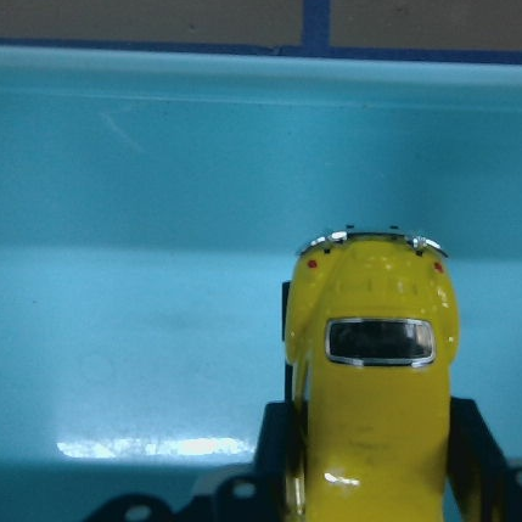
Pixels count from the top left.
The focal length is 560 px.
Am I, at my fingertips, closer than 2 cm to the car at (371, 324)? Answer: no
